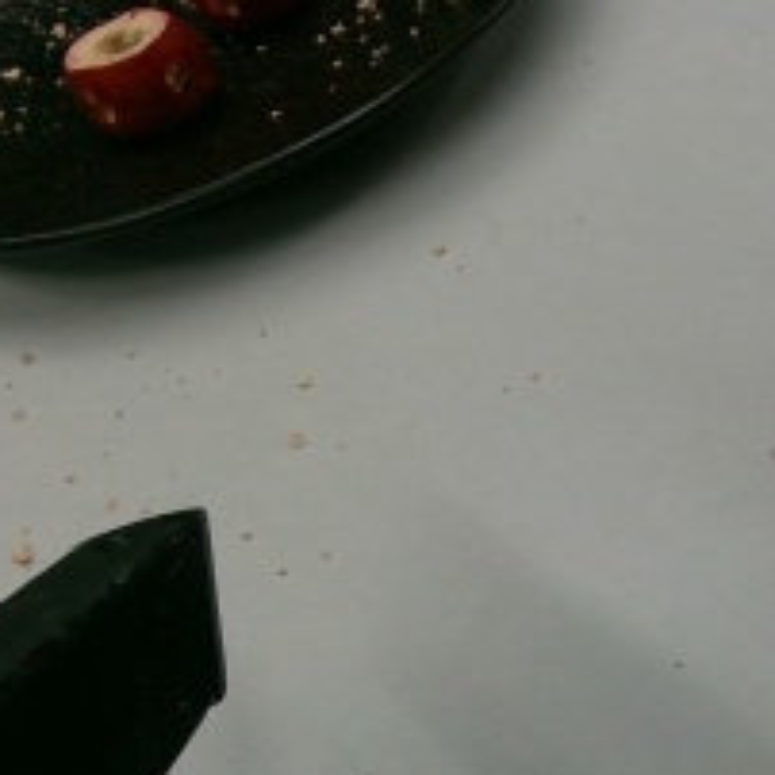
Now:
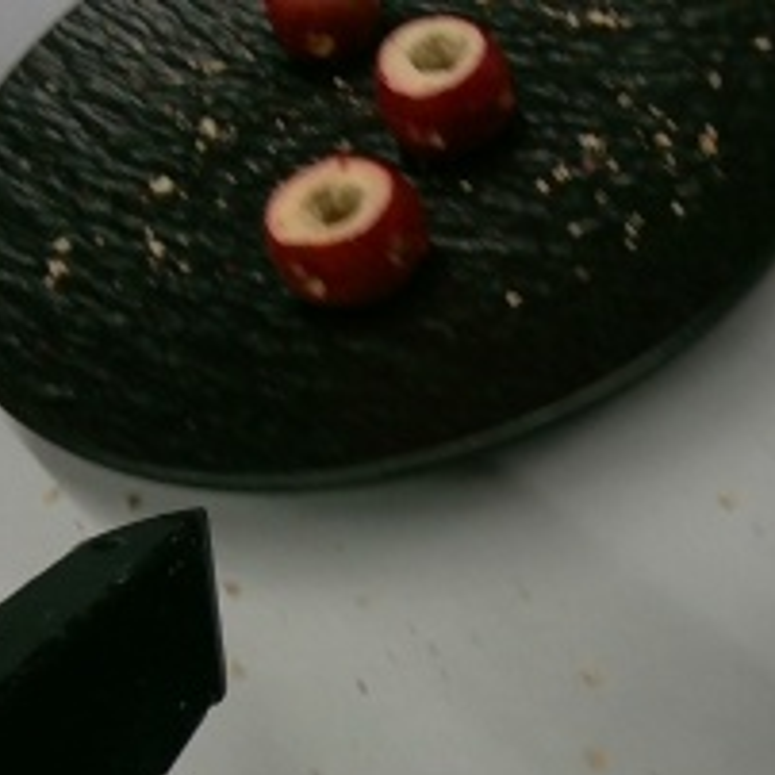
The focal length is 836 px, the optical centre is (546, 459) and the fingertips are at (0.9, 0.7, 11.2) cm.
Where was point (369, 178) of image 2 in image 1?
[151, 20]
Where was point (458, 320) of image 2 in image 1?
[229, 135]
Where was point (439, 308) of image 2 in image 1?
[218, 130]
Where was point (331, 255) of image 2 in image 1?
[113, 77]
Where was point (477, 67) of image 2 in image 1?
out of view
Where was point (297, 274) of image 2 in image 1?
[91, 102]
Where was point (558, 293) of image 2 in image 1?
[309, 105]
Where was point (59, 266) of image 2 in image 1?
out of view
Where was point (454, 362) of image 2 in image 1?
[219, 161]
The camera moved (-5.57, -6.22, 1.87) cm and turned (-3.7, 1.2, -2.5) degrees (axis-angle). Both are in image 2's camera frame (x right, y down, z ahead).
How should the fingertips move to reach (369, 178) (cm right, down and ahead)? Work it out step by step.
In image 1: (151, 20)
Lens distortion: small
With the camera's turn undone = (151, 20) rotated by (3.7, -1.2, 2.5) degrees = (135, -75)
Parallax in y = -75 - 178 = -253 px
Pixels from centre = -75 - 459 = -534 px
Depth = (focal length * move down - pixels from centre * move ahead) / parallax = (836 * (-6.22) - (-534) * 1.87) / (-253) = (-5199.92 - (-998.58)) / (-253) = -4201.34 / (-253) = 16.6 cm
Right of the camera = (x - centre x) * depth / focal length = (369 - 546) * 16.6 / 836 = -3.5 cm
Down from the camera = (y - centre y) * depth / focal length = (178 - 459) * 16.6 / 836 = -5.6 cm
From the fingertips = (right, down, depth) - fingertips = (-3.5, -5.6, 16.6) - (0.9, 0.7, 11.2) = (-4.4, -6.3, 5.4) cm
Is that point where the fingertips would close? no
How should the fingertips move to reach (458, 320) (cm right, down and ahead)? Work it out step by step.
In image 1: (229, 135)
Lens distortion: small
With the camera's turn undone = (229, 135) rotated by (3.7, -1.2, 2.5) degrees = (216, 54)
Parallax in y = 54 - 320 = -266 px
Pixels from centre = 54 - 459 = -405 px
Depth = (focal length * move down - pixels from centre * move ahead) / parallax = (836 * (-6.22) - (-405) * 1.87) / (-266) = (-5199.92 - (-757.35)) / (-266) = -4442.57 / (-266) = 16.7 cm
Right of the camera = (x - centre x) * depth / focal length = (458 - 546) * 16.7 / 836 = -1.8 cm
Down from the camera = (y - centre y) * depth / focal length = (320 - 459) * 16.7 / 836 = -2.8 cm
From the fingertips = (right, down, depth) - fingertips = (-1.8, -2.8, 16.7) - (0.9, 0.7, 11.2) = (-2.7, -3.5, 5.5) cm
Is that point where the fingertips would close? no
